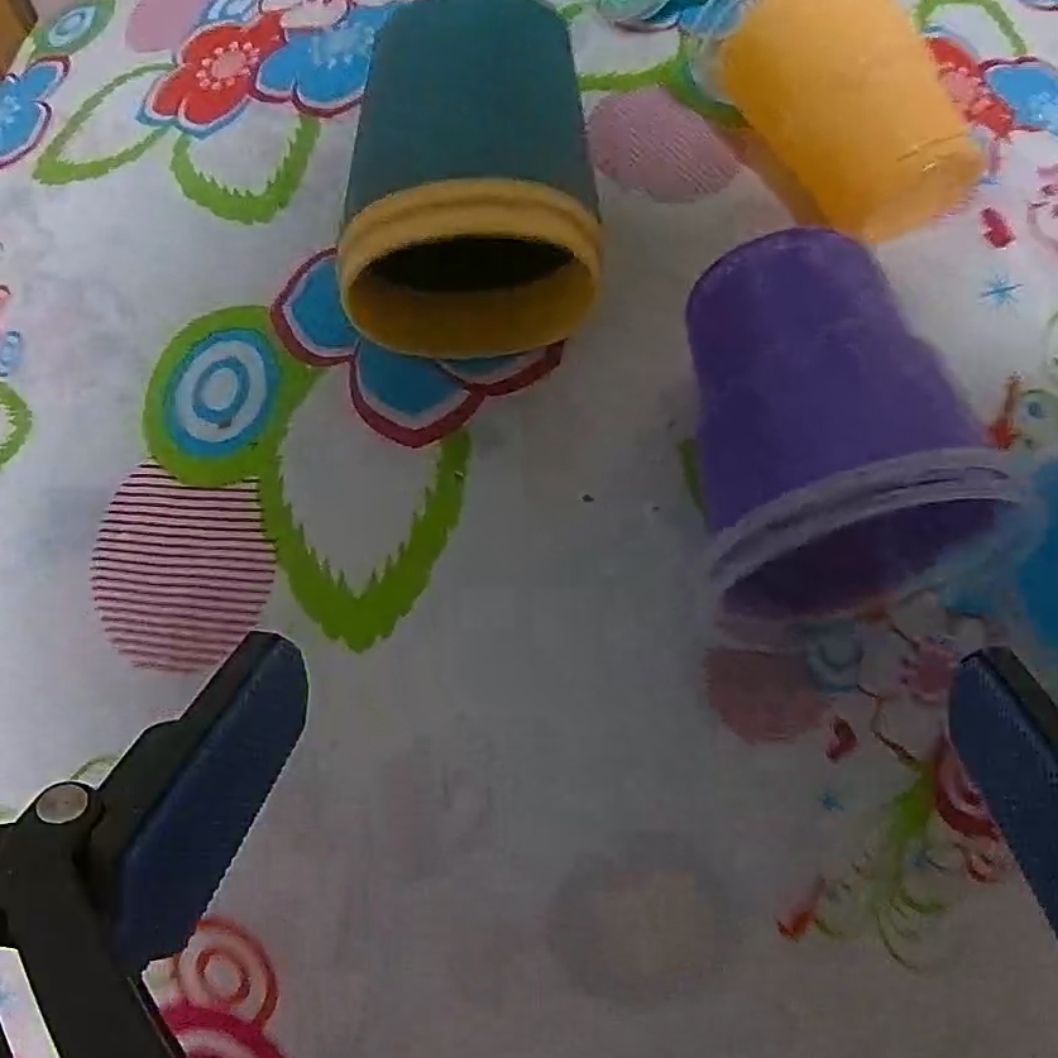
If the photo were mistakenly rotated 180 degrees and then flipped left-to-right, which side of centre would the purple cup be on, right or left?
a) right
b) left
a)
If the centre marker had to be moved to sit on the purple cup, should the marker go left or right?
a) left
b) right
b)
